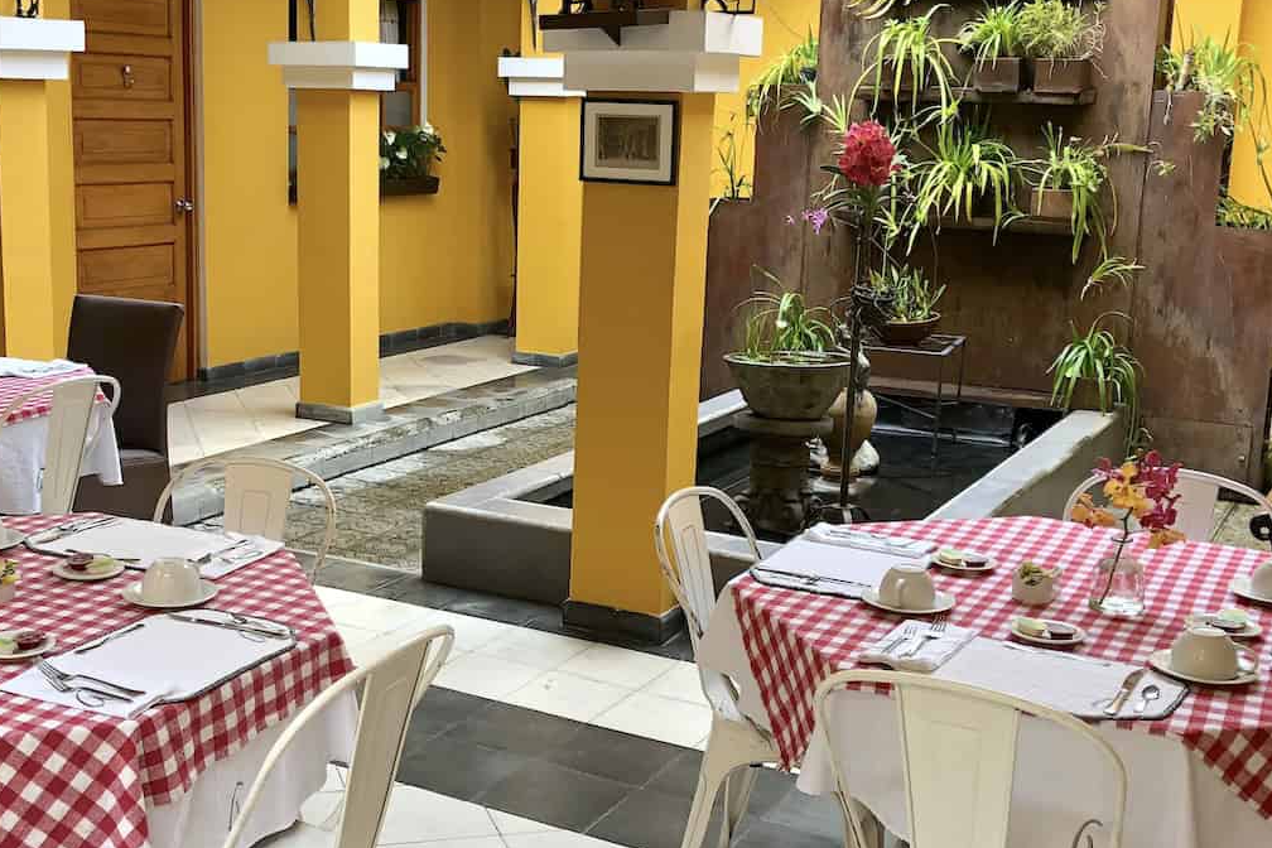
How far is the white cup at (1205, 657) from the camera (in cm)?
234.2
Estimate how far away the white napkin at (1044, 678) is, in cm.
234.6
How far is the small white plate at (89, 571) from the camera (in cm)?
275.6
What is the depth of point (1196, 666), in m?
2.357
